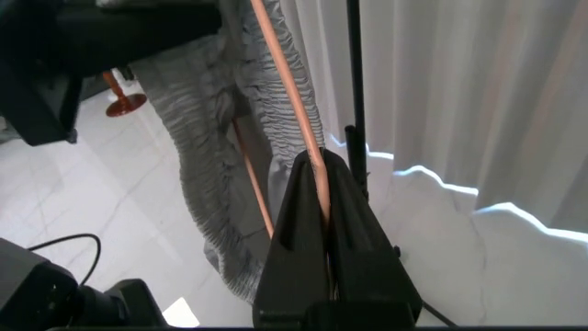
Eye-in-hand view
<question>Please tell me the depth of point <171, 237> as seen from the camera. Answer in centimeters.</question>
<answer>Looking through the camera, point <171, 237> is about 152.9 cm away.</answer>
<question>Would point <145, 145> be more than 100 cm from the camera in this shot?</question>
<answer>yes</answer>
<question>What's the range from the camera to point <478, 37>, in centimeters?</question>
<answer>Looking through the camera, point <478, 37> is about 95.0 cm away.</answer>
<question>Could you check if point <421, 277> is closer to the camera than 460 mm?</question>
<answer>no</answer>
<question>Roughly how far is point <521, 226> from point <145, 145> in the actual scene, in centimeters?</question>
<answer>Point <521, 226> and point <145, 145> sit about 229.9 cm from each other.</answer>
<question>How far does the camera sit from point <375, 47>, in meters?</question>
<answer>Point <375, 47> lies at roughly 1.272 m from the camera.</answer>
